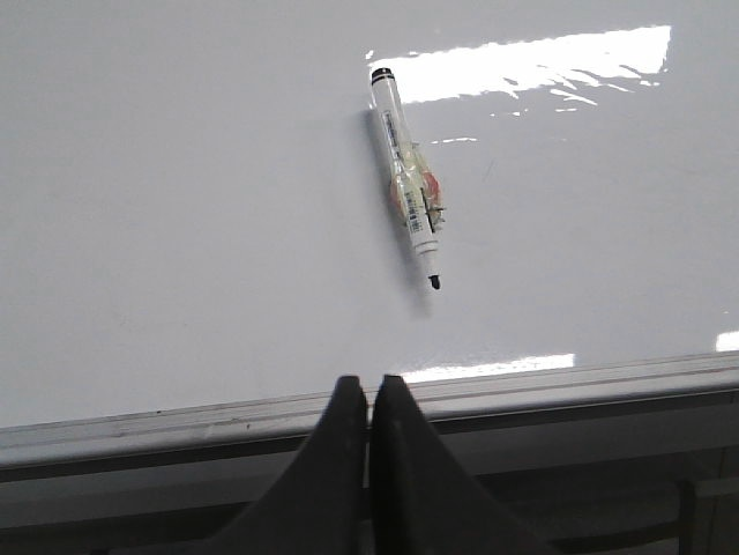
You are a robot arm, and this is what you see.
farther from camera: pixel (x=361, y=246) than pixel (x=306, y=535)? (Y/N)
Y
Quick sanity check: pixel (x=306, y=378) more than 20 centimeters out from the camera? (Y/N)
Y
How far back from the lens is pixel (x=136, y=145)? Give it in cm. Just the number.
34.8
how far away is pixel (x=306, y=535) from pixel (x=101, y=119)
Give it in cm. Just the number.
34.7
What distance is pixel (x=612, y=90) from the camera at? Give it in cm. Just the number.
37.4
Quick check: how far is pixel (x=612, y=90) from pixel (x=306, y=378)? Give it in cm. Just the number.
26.7
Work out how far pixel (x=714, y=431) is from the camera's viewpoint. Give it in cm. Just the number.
35.6
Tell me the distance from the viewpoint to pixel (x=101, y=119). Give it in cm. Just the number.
35.1
